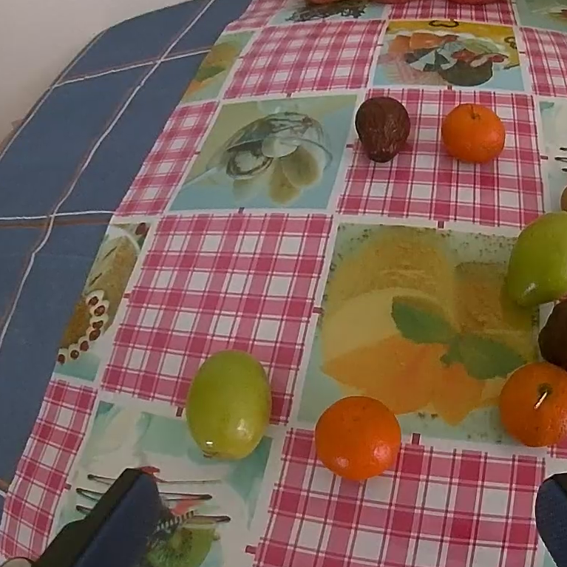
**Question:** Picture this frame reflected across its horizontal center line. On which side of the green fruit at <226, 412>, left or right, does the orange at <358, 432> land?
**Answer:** Right

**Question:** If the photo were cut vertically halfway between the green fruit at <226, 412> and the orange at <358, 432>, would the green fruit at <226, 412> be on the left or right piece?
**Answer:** Left

